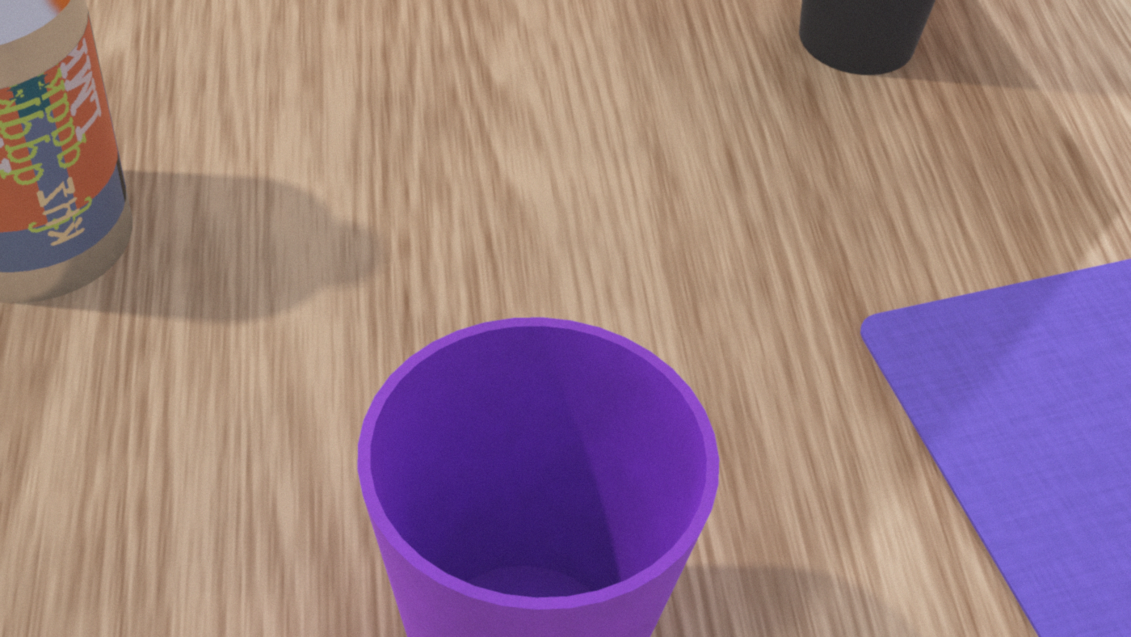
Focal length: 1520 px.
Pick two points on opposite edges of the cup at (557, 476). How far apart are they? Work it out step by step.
True size: about 8.5 cm
Opposite edges: (359, 476), (718, 476)
Size in pixels = 718 - 359 = 359 px
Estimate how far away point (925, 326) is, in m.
0.527
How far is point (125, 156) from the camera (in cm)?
56.3
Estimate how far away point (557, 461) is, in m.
0.421
